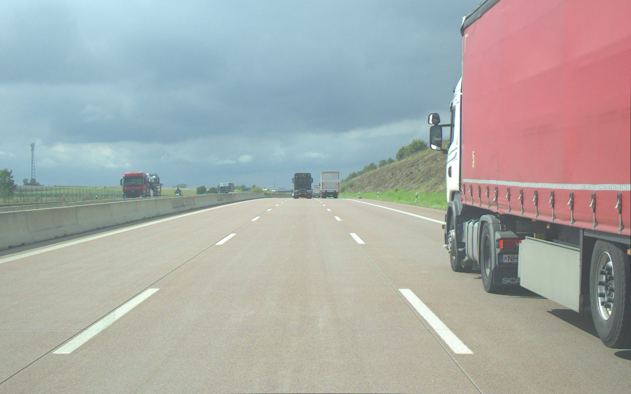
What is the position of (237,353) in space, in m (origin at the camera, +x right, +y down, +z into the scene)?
(-0.67, 1.41, 9.94)

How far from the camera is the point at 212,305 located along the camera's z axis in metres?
13.8

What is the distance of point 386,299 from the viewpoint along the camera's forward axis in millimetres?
14607

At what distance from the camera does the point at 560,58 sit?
1160 cm

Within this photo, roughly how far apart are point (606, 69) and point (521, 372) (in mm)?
2759

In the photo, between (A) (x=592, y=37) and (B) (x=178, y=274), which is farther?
(B) (x=178, y=274)

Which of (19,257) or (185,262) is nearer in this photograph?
(185,262)

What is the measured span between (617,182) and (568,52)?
225 centimetres

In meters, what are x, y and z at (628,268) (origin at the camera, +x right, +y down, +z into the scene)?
(2.58, 0.61, 9.22)

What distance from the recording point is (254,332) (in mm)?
11372

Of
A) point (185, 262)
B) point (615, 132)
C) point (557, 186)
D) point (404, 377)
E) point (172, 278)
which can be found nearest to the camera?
point (404, 377)

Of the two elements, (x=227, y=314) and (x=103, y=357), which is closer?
(x=103, y=357)

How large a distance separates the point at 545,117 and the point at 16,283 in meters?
8.41

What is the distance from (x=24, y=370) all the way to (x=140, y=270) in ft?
33.2

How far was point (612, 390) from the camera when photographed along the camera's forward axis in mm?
8264

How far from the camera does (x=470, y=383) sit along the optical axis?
8594mm

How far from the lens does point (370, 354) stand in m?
9.96

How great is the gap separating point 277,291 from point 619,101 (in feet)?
23.5

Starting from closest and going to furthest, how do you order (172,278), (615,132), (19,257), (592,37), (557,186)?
(615,132) < (592,37) < (557,186) < (172,278) < (19,257)

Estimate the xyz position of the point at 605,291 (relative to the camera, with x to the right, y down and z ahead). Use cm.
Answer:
(258, 86, 992)

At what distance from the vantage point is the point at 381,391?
8230mm

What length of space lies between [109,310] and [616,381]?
260 inches

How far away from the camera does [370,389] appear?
327 inches
